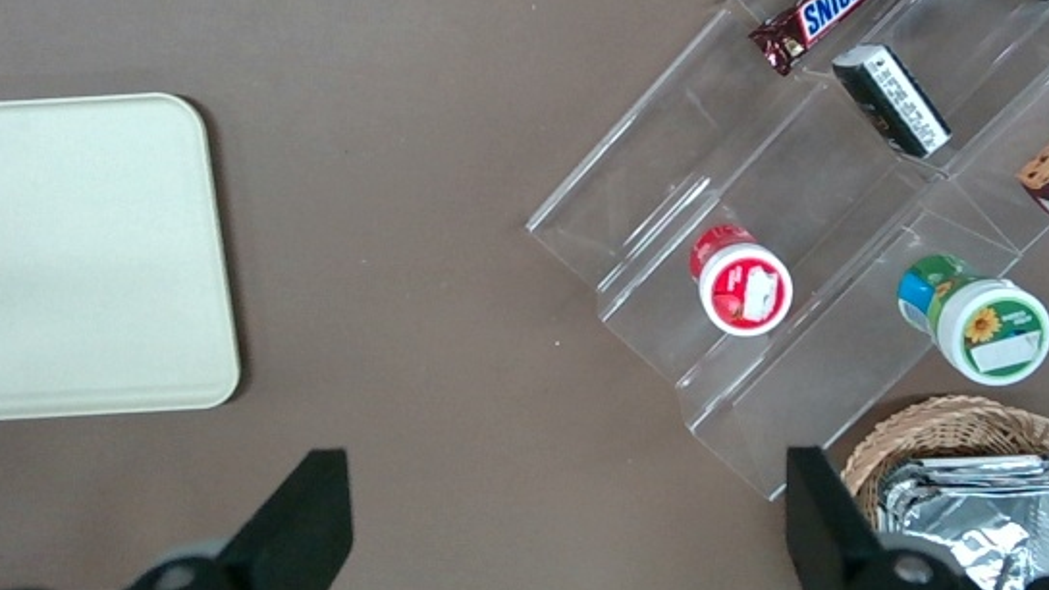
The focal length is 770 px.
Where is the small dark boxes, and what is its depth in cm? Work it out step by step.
Location: (891, 103)
Edge pixels: (854, 49), (931, 152)
Span in pixels = sqrt((931 - 854)^2 + (152 - 49)^2) = 129 px
Real span ≈ 7.6 cm
Distance = focal length * real span / span in pixels = 770 * 7.6 / 129 = 45.4 cm
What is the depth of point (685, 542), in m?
0.655
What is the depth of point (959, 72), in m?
0.580
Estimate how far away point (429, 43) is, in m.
0.592
